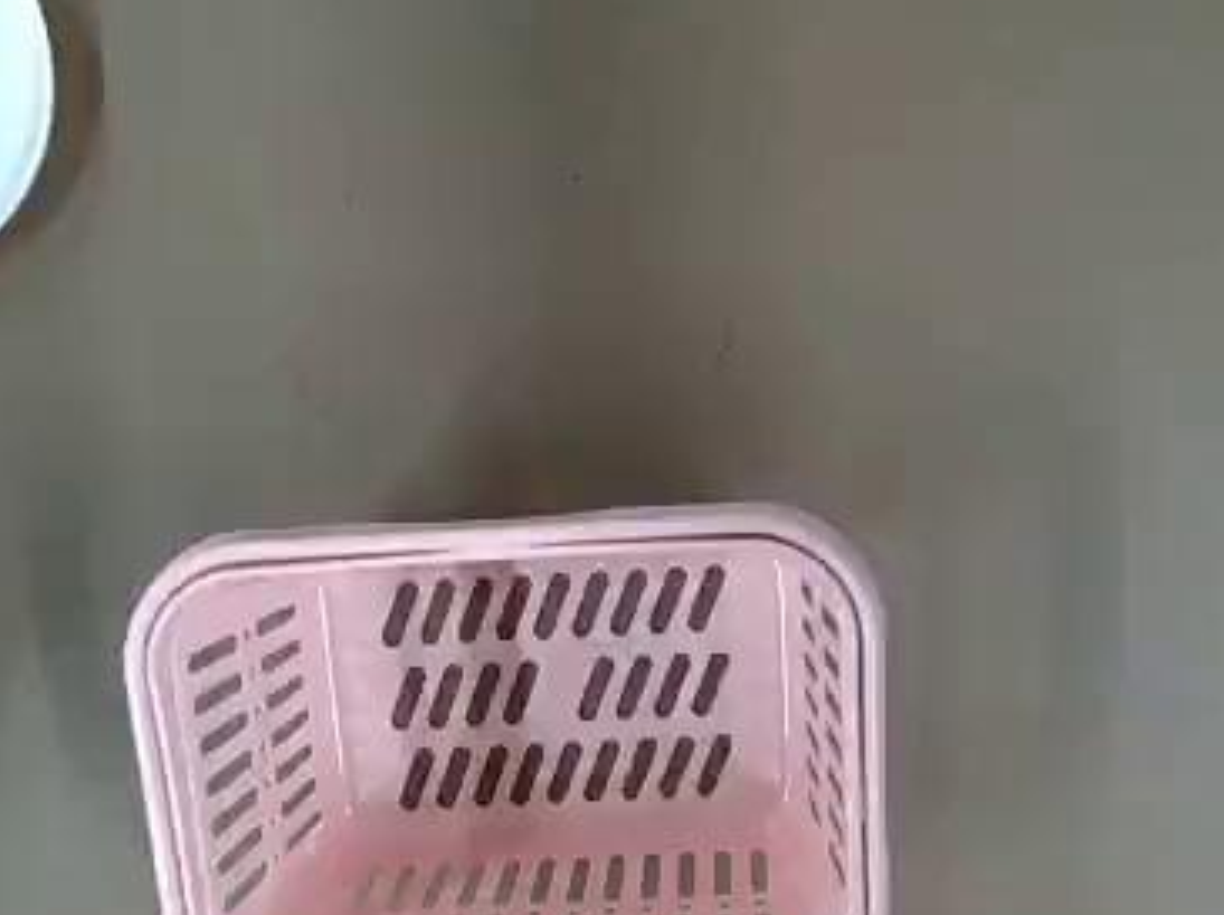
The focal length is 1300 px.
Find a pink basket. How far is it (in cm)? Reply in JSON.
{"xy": [494, 782], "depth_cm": 63.3}
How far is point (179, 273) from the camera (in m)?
0.585
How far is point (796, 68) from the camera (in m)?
0.558
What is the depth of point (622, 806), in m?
0.633
